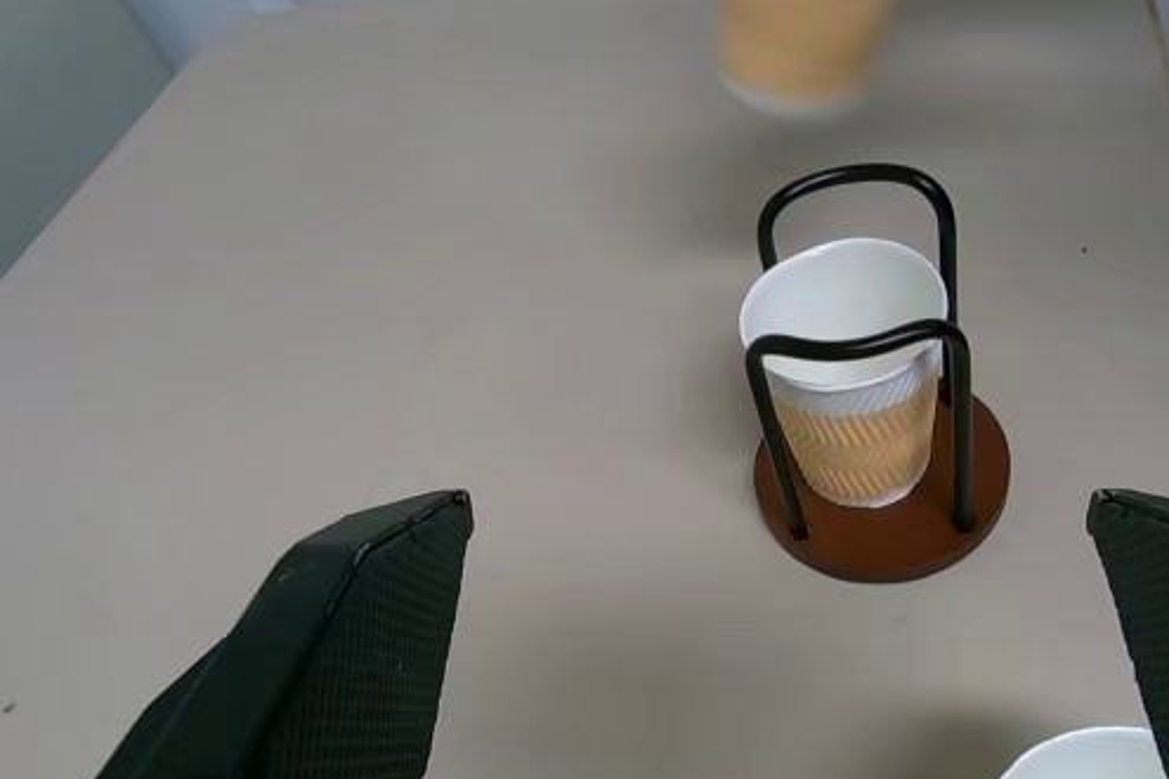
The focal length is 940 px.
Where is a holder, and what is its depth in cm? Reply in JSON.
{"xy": [903, 541], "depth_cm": 34.9}
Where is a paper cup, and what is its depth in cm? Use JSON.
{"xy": [856, 419], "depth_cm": 30.6}
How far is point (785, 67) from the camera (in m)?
0.322
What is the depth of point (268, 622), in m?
0.069
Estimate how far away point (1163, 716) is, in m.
0.089
